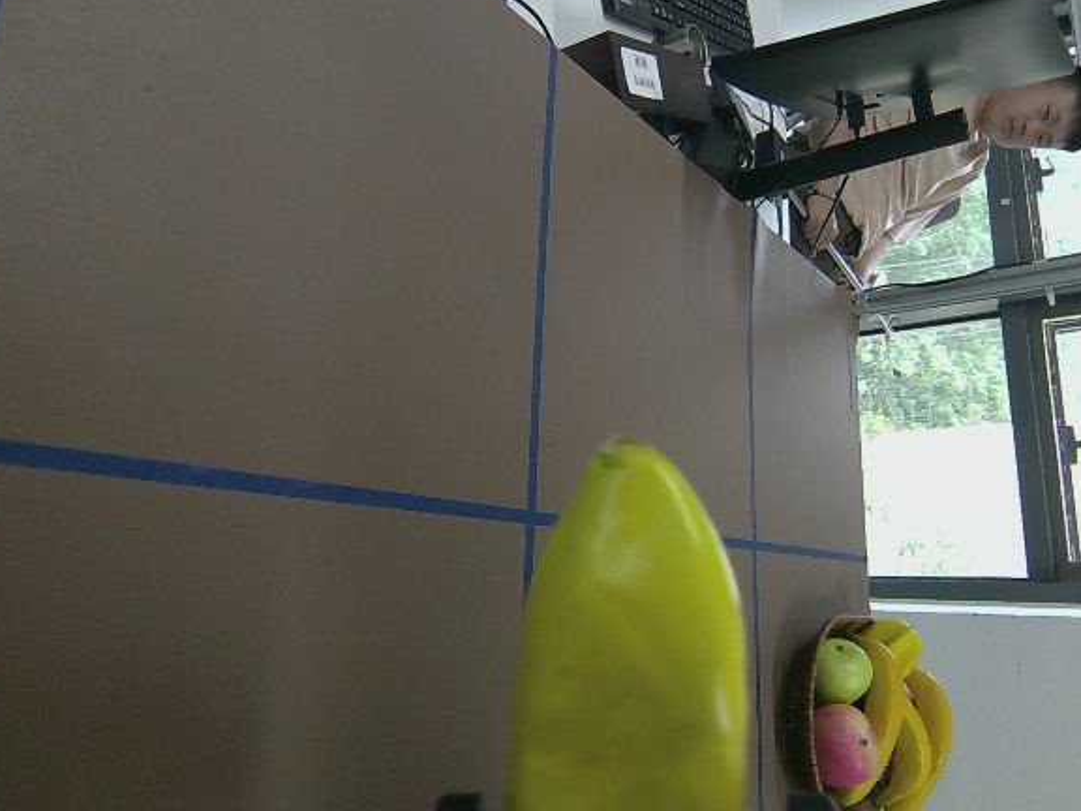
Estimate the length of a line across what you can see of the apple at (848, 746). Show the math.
Actual size ≈ 6.6 cm
Opposite edges: (815, 746), (877, 746)
Size in pixels = 877 - 815 = 62 px
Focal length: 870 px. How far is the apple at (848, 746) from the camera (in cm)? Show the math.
Distance from the camera = focal length * actual size / size in pixels = 870 * 6.6 / 62 = 92.6 cm
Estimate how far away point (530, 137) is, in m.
0.70
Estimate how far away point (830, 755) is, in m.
0.92
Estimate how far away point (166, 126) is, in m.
0.44
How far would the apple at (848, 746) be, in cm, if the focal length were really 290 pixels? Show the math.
Distance from the camera = focal length * actual size / size in pixels = 290 * 6.6 / 62 = 30.9 cm
